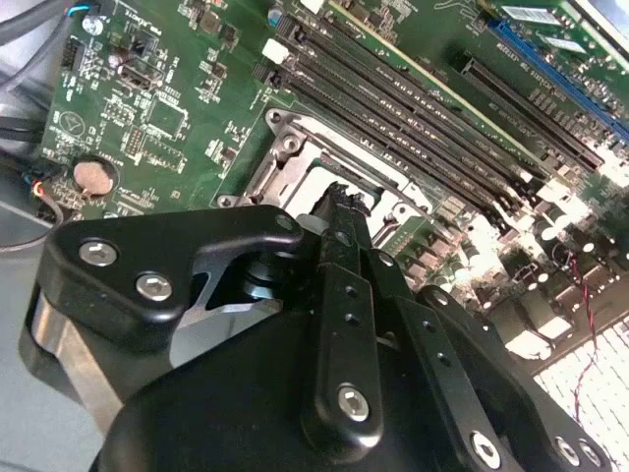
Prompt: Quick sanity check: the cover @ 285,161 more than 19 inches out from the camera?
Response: No.

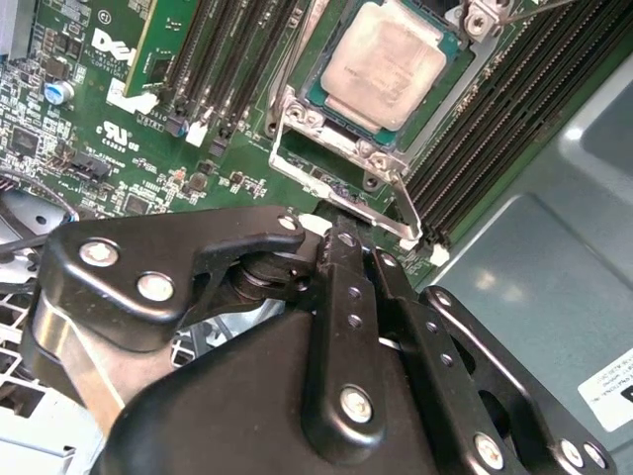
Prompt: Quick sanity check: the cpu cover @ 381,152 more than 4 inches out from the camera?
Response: Yes.

